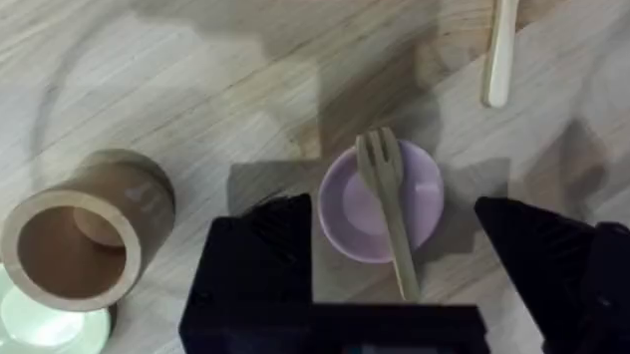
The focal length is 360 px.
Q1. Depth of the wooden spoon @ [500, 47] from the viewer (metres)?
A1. 0.21 m

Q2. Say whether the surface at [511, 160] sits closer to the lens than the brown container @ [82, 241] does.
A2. no

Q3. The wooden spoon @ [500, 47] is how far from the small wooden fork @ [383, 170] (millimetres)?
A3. 101 mm

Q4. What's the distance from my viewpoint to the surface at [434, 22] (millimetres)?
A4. 211 mm

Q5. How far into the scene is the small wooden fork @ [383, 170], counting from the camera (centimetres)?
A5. 21 cm

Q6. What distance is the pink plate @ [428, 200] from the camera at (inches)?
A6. 9 in

